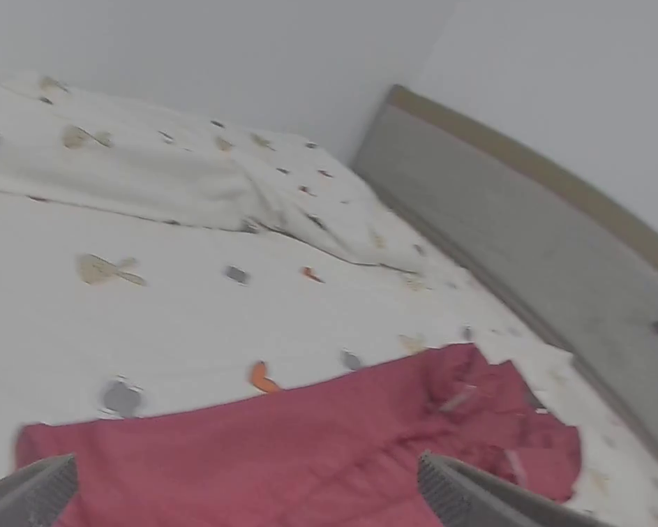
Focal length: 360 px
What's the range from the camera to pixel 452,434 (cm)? 42.5 centimeters.
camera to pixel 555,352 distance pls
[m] 0.877 meters.
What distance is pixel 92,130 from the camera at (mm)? 491 millimeters.
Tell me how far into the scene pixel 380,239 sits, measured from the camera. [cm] 75.2 centimeters.
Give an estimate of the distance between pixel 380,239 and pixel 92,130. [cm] 57.4 centimeters.
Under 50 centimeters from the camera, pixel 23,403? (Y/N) Y.
